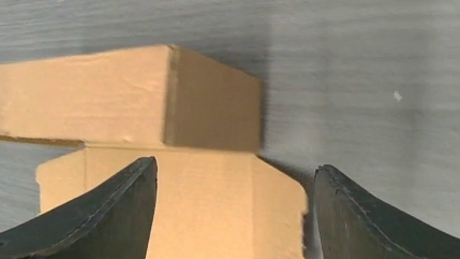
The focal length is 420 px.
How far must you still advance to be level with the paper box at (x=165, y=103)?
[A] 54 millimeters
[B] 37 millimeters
[A] 54 millimeters

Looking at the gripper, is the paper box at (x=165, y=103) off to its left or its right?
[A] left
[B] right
[A] left

